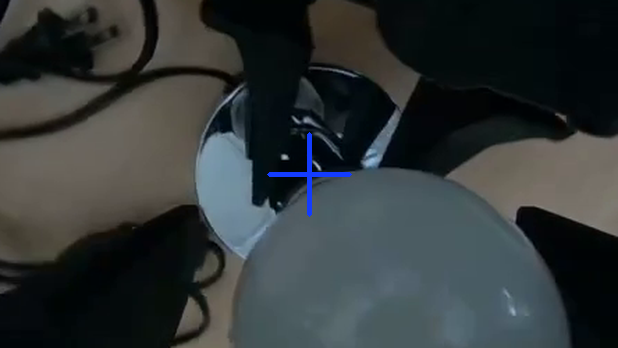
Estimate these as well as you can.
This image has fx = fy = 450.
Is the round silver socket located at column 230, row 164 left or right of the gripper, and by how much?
4.8 centimetres to the left.
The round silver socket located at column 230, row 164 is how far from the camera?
20.3 centimetres.
